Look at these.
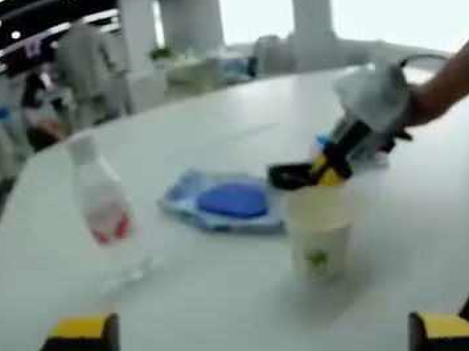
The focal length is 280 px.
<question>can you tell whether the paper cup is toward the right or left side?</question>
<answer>Right</answer>
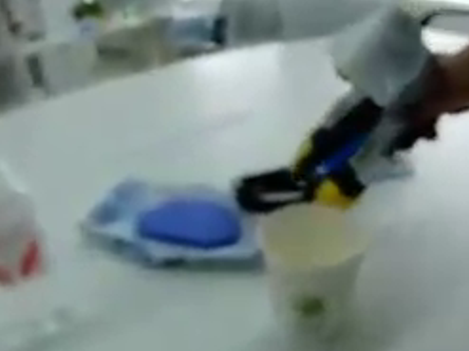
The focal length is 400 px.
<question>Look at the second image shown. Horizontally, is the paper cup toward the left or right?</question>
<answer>Right</answer>
